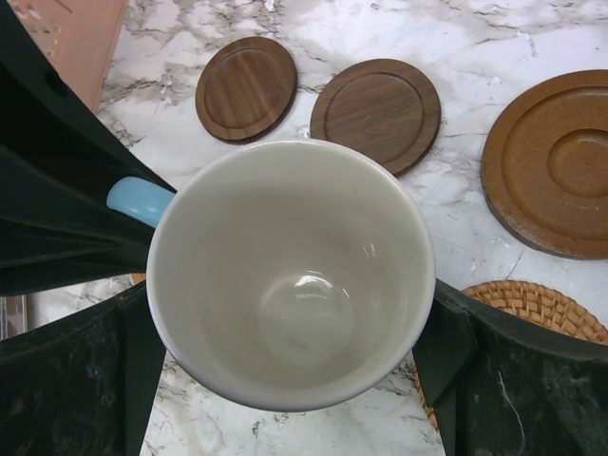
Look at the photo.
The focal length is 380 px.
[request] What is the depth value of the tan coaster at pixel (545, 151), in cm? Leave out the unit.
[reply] 21.6
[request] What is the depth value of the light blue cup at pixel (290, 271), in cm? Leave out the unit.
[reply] 16.0
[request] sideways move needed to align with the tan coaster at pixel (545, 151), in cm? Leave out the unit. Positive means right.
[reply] 14.9
